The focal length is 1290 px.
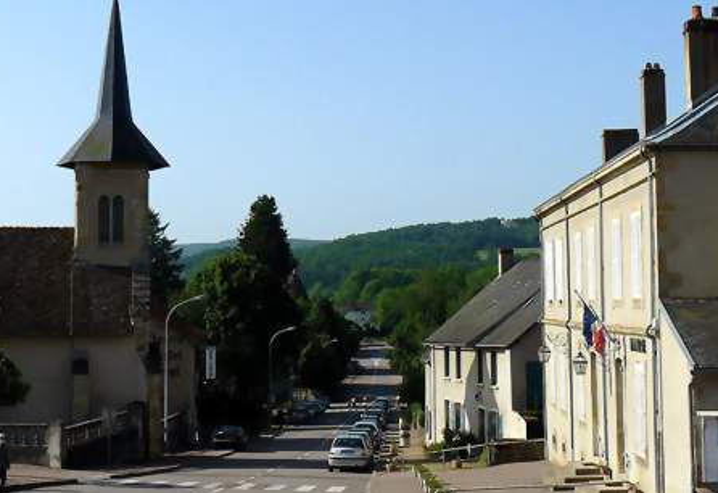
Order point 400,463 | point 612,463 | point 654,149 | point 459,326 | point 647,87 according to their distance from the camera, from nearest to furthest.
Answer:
point 654,149
point 612,463
point 647,87
point 400,463
point 459,326

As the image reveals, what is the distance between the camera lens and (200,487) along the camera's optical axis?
125ft

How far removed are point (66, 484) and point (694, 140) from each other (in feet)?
73.9

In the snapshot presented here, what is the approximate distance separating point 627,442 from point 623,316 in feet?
9.36

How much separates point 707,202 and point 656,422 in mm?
4407

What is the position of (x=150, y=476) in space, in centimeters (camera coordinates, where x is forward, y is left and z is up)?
(4377, 700, -770)

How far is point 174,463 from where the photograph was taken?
50893 millimetres

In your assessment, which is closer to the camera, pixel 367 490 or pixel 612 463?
pixel 612 463

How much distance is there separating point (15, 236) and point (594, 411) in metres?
33.4

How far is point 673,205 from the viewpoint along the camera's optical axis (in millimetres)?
24666

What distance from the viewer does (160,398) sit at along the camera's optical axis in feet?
184

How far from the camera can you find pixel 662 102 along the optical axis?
35.6 meters

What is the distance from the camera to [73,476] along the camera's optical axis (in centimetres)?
4123

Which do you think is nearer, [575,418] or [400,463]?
[575,418]

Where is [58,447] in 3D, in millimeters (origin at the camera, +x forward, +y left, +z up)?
(43538, 10005, -6680)

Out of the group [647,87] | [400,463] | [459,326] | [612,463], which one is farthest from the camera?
[459,326]

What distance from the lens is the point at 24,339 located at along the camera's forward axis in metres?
53.1

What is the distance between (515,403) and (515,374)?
46.2 inches

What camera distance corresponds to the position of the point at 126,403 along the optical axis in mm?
52768

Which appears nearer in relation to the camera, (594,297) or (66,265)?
(594,297)

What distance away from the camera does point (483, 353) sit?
56.1 meters

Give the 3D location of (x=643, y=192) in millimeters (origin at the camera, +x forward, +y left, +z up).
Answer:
(25751, -5719, 1084)

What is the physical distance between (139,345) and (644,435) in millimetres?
30653
